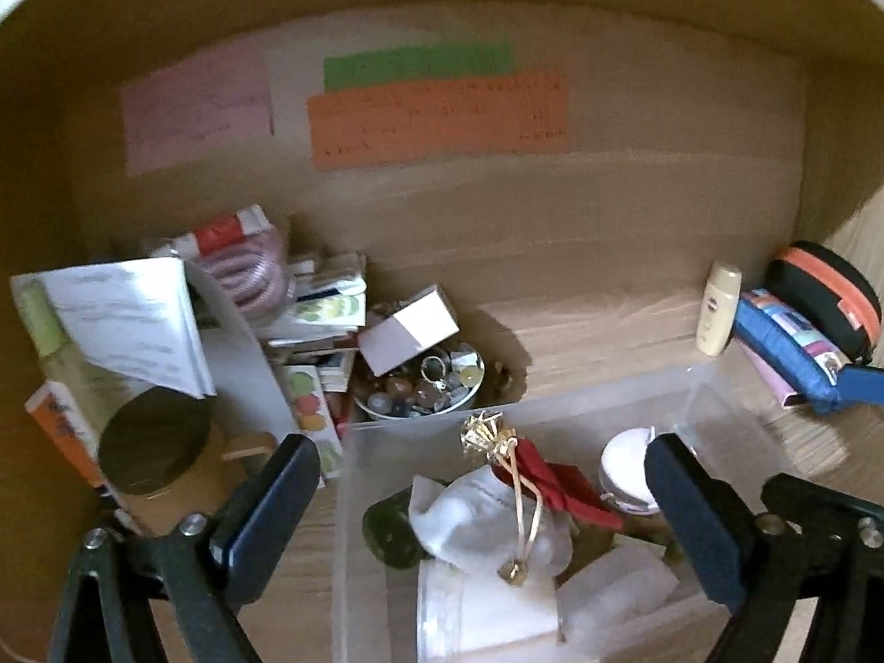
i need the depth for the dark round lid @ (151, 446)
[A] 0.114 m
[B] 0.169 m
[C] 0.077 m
B
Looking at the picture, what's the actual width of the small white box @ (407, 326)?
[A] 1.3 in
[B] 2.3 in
A
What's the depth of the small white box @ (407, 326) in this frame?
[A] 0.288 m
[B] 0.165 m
A
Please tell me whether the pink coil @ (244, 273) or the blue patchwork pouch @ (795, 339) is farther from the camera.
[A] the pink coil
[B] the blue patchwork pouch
B
